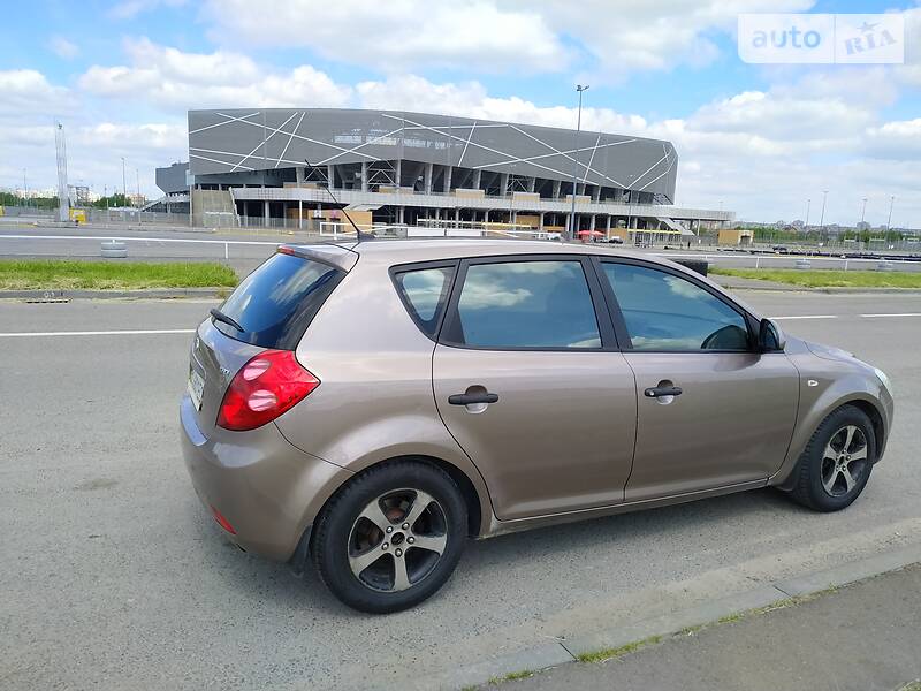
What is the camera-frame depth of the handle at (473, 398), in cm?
250.0
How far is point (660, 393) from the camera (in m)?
2.89
